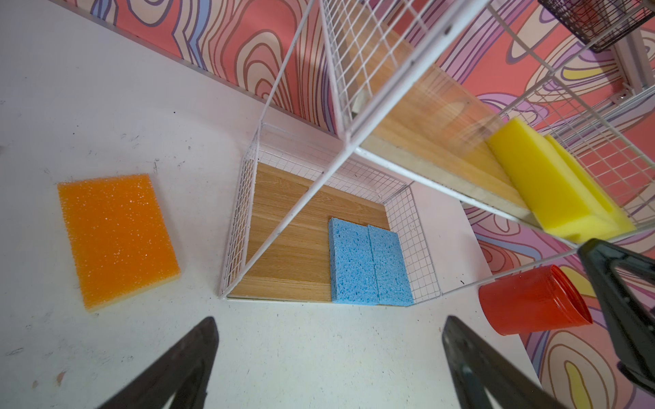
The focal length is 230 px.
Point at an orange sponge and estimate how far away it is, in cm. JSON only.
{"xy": [124, 254], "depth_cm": 21.2}
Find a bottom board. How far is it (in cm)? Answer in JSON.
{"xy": [290, 273], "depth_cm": 30.0}
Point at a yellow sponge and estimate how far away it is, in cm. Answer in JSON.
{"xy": [576, 212], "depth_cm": 14.4}
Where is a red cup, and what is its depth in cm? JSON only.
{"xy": [530, 301], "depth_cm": 46.3}
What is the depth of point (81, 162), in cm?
24.5
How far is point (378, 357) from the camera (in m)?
0.326
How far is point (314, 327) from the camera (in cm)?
29.6
